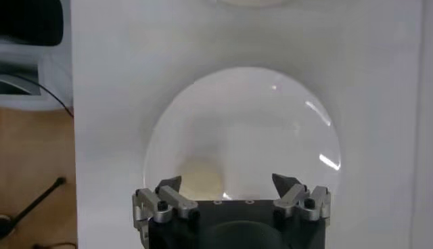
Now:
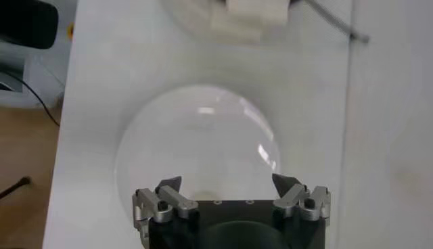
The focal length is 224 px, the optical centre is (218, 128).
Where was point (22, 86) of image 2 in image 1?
[39, 88]
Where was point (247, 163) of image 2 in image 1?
[302, 158]
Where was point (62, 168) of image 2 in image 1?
[87, 187]
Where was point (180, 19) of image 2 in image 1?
out of view
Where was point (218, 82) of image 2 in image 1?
[257, 62]
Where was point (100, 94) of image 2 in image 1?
[116, 94]
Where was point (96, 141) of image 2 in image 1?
[120, 151]
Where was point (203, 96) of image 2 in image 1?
[242, 82]
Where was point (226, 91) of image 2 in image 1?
[270, 72]
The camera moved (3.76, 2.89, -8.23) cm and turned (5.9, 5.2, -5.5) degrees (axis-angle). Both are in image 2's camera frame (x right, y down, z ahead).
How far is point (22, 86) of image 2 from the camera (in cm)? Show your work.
Same point in image 1: (39, 88)
Lens distortion: small
Without the rotation = (39, 88) rotated by (-5.9, -5.2, 5.5) degrees = (11, 90)
Disparity in x = 11 - 22 = -11 px
Pixels from centre = 11 - 218 = -207 px
Depth = (focal length * move right - pixels from centre * move ahead) / disparity = (224 * 3.76 - (-207) * (-8.23)) / (-11) = (842.24 - 1703.61) / (-11) = -861.37 / (-11) = 78.3 cm
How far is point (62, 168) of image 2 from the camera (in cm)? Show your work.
Same point in image 1: (87, 187)
Lens distortion: small
Without the rotation = (87, 187) rotated by (-5.9, -5.2, 5.5) degrees = (46, 202)
Disparity in y = 202 - 168 = 34 px
Pixels from centre = 202 - 128 = 74 px
Depth = (focal length * move down - pixels from centre * move ahead) / disparity = (224 * 2.89 - 74 * (-8.23)) / 34 = (647.36 - (-609.02)) / 34 = 1256.38 / 34 = 37.0 cm
